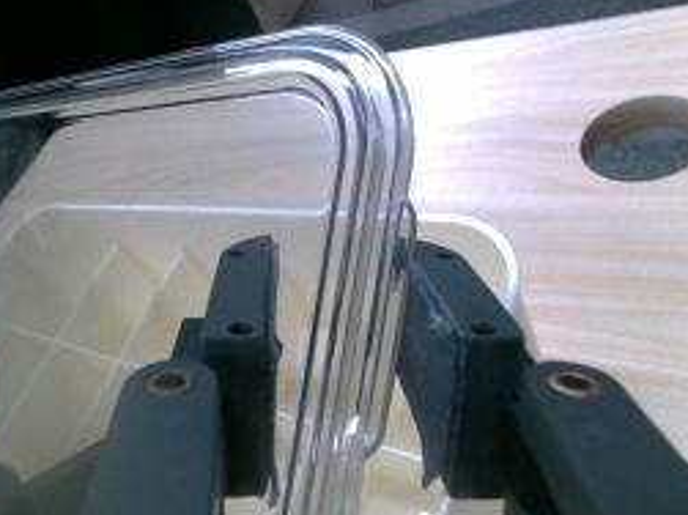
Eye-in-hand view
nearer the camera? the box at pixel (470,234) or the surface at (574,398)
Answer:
It looks like the surface at (574,398) is nearer.
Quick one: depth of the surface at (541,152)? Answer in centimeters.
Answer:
I'd say 28.9 cm.
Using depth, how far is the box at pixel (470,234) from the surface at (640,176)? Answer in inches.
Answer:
4.8 in or so.
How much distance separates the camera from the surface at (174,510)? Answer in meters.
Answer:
Around 0.048 m.
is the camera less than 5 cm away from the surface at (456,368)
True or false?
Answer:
False
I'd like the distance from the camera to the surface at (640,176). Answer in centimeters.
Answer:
I'd estimate 26.3 cm.
